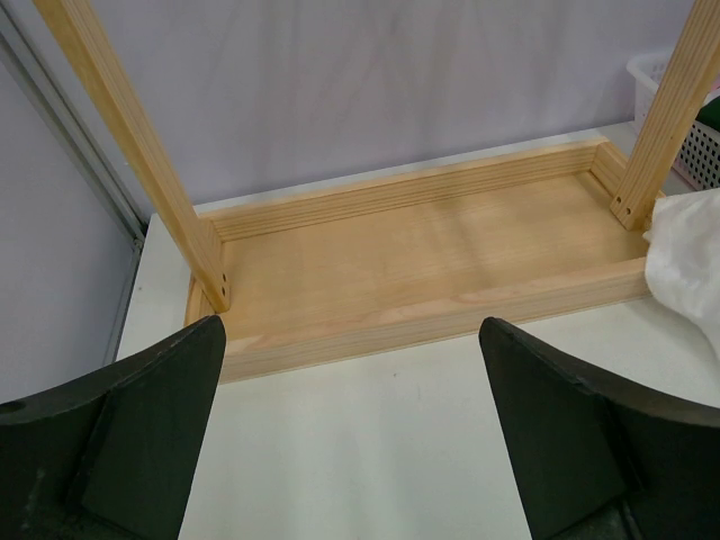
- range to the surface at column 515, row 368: 12 cm
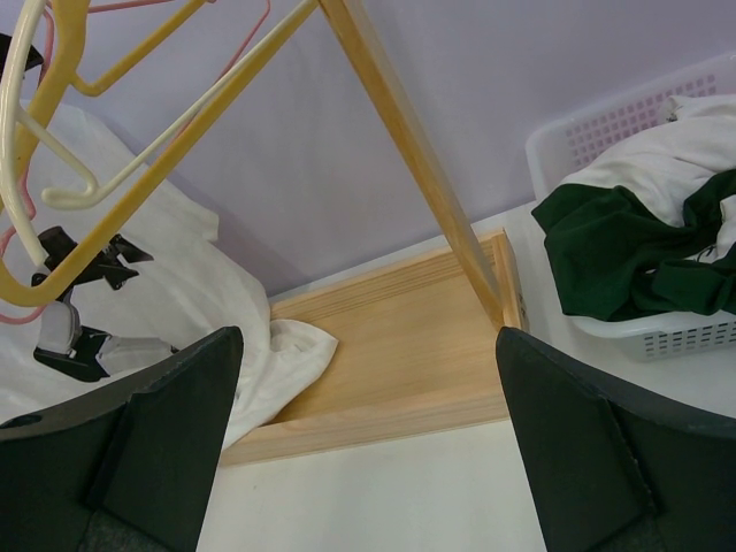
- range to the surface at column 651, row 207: 38 cm
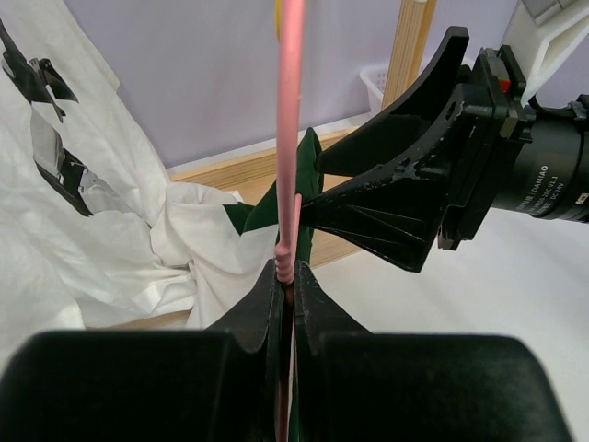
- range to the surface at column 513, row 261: 54 cm
